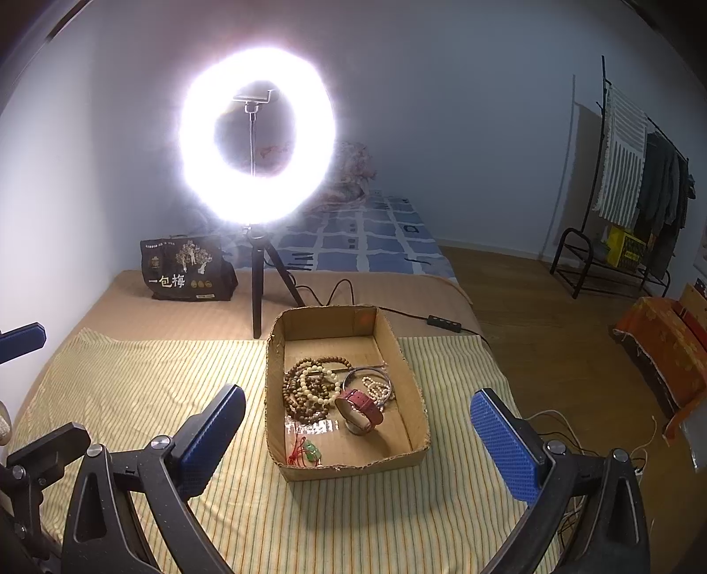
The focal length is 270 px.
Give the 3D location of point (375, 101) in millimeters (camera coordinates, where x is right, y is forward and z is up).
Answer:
(118, 1254, 1203)

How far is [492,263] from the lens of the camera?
1622mm

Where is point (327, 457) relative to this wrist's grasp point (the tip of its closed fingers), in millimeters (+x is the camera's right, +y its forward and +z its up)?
(-35, 158, -143)

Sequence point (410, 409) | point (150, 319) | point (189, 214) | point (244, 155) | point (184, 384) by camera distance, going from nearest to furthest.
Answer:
point (410, 409) < point (184, 384) < point (150, 319) < point (189, 214) < point (244, 155)

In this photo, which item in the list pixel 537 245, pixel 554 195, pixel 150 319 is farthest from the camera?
pixel 537 245

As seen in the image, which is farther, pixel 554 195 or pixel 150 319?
pixel 554 195

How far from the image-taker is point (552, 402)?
2.377 feet

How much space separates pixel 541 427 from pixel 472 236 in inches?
55.88

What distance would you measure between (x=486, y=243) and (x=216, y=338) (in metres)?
1.85

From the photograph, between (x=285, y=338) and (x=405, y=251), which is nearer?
(x=285, y=338)

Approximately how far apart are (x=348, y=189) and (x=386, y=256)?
1.662ft

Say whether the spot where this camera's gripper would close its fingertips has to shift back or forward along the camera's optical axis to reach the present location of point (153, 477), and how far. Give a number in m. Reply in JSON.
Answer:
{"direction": "back", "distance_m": 0.081}

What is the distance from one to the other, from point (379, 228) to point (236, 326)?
0.72 meters

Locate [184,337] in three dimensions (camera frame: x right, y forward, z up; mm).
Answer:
(-331, 450, -58)

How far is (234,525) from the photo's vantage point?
0.20 meters

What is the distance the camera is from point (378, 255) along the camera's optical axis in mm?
809

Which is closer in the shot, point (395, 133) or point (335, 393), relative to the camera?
point (335, 393)

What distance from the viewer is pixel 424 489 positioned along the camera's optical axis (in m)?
0.26

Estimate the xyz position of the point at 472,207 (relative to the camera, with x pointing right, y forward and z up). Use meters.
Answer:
(0.781, 1.621, 0.666)

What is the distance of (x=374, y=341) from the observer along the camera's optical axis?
1.522 ft

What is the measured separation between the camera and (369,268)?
730 mm

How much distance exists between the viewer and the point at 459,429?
32.9 centimetres

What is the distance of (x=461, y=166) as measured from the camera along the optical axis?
4.807ft

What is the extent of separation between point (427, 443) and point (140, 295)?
28.45 inches

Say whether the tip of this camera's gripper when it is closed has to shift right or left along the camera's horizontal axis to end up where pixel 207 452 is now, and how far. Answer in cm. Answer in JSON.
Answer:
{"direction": "left", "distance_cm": 5.3}

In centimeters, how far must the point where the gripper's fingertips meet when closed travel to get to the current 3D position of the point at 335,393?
25.2

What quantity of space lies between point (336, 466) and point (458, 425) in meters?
0.20
